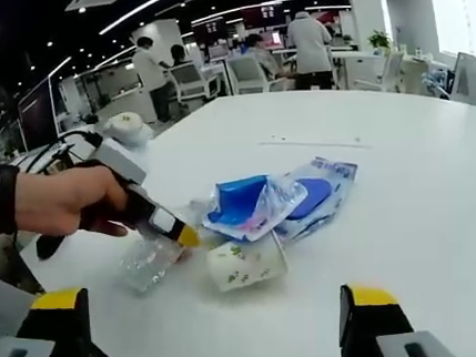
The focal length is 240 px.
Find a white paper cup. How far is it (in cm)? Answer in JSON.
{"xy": [236, 264], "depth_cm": 24.0}
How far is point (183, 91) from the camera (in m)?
2.959
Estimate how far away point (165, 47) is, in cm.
490.2
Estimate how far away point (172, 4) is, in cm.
414.6
